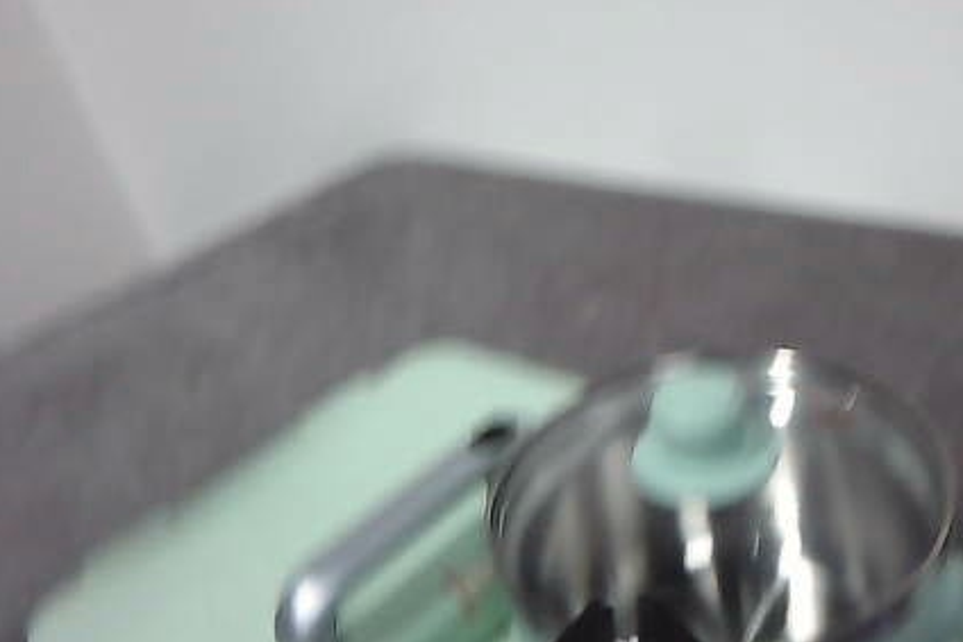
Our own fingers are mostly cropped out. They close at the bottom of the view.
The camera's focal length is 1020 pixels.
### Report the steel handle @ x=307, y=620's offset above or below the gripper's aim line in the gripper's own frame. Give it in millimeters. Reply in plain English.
The gripper should go 138 millimeters down.

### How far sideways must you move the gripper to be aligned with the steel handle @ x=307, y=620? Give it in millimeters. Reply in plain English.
It's 112 millimeters to the left.

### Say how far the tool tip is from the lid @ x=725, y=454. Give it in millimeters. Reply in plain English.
Estimated at 215 millimeters.

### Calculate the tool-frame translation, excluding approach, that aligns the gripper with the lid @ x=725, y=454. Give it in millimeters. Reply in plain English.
The gripper should go 34 millimeters to the right and 69 millimeters down.

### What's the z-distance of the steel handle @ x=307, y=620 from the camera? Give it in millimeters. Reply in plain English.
367 millimeters from the camera.

